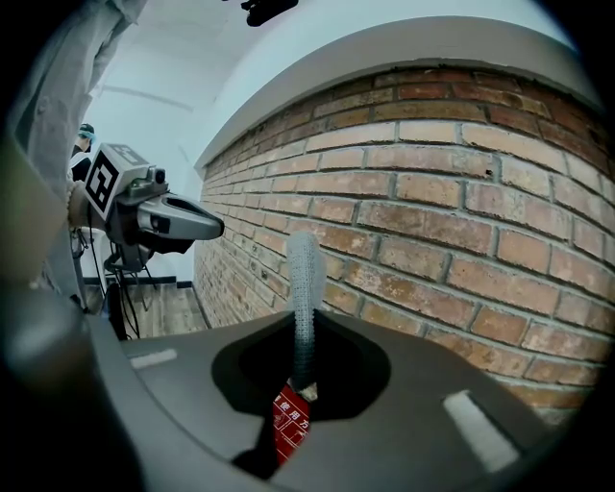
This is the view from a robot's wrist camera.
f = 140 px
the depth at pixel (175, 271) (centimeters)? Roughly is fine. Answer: 141 cm
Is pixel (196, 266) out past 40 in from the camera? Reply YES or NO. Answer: YES
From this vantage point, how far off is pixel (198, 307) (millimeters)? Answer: 1239 mm
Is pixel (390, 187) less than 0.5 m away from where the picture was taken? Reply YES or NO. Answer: YES
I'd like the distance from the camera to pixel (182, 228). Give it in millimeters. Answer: 138 mm
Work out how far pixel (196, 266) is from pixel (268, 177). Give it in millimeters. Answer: 1462 mm
